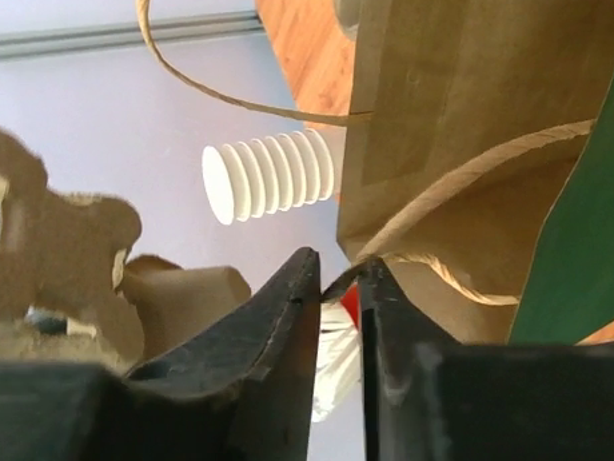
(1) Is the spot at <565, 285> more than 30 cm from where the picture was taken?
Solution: No
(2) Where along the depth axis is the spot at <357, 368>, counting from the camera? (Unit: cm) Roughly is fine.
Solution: It's 61 cm away.
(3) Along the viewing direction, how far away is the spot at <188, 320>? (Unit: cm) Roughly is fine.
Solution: Estimated at 24 cm.
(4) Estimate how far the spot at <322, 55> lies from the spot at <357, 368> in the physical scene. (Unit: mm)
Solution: Estimated: 461 mm.
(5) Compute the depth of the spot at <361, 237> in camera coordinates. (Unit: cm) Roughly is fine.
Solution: Roughly 31 cm from the viewpoint.
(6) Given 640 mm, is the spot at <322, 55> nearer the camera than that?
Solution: No
